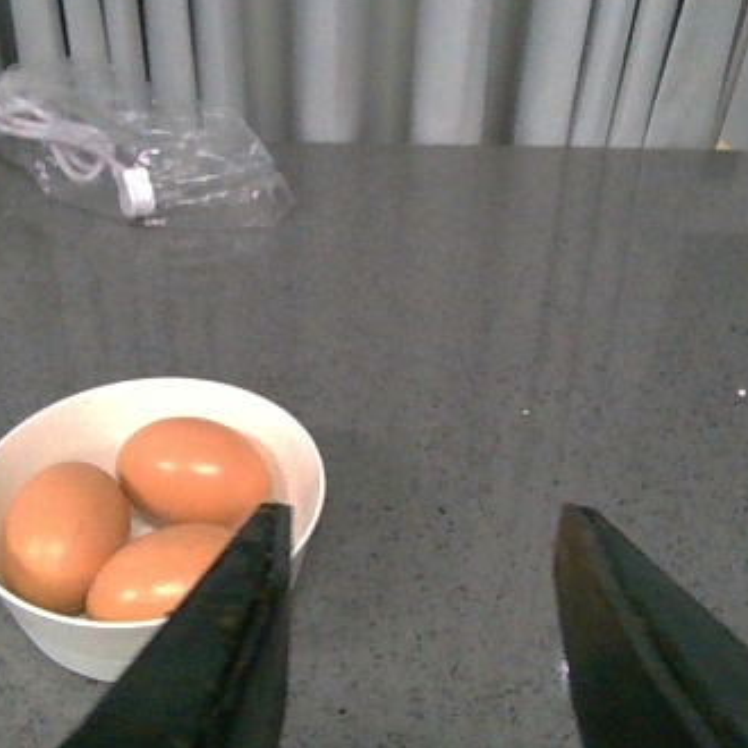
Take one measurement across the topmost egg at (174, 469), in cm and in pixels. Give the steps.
Physical size: about 5.6 cm
Opposite edges: (116, 466), (270, 476)
Apparent size = sqrt((270 - 116)^2 + (476 - 466)^2) = 154 px
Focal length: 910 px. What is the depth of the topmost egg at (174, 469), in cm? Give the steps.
Distance = focal length * physical size / apparent size = 910 * 5.6 / 154 = 33.1 cm
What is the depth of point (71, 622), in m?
0.254
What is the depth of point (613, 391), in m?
0.434
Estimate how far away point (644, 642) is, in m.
0.076
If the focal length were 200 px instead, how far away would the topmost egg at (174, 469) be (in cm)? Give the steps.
Distance = focal length * physical size / apparent size = 200 * 5.6 / 154 = 7.3 cm
